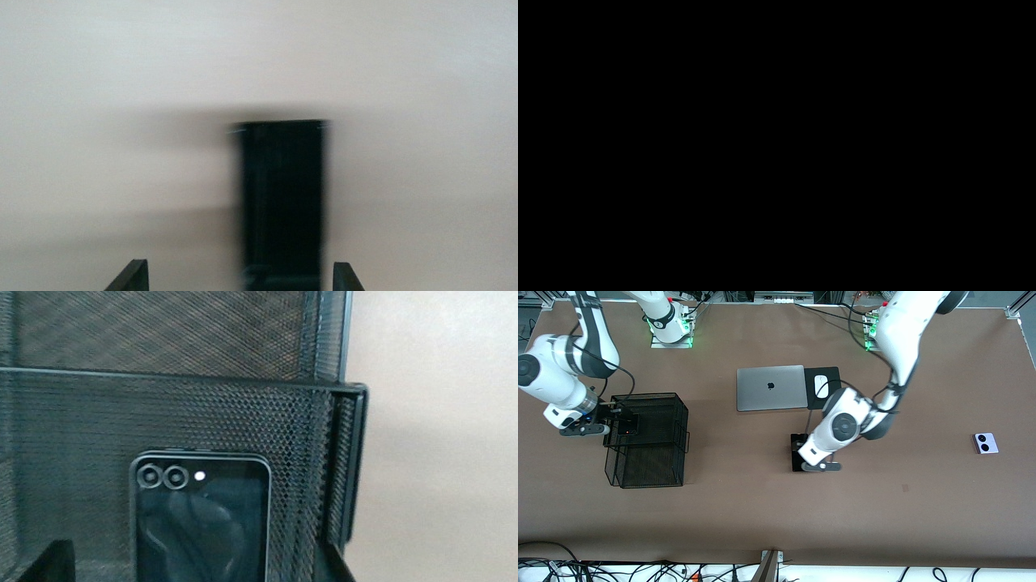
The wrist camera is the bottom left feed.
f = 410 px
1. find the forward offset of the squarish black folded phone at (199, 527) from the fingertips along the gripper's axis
approx. 0.048 m
